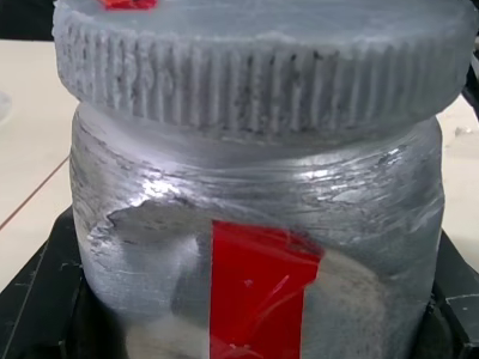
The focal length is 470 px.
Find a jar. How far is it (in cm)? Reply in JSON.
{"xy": [253, 272], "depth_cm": 5.5}
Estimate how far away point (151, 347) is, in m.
0.062
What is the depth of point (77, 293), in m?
0.063
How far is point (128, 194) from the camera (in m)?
0.056
